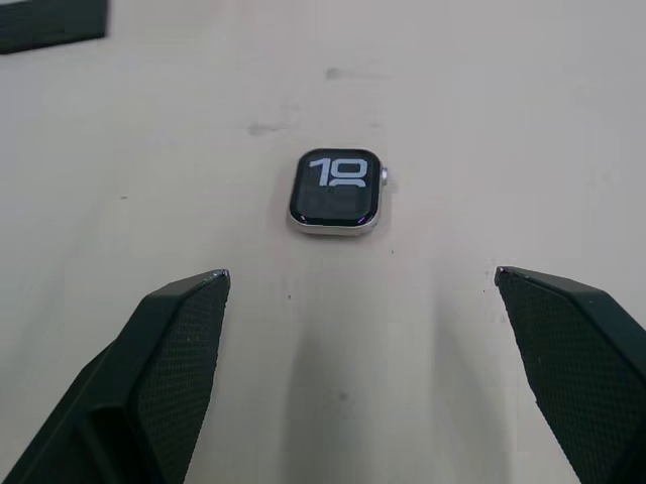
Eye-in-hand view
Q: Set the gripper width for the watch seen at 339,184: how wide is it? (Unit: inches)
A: Close to 1.4 in.
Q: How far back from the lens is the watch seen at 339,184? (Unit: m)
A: I'd estimate 0.157 m.
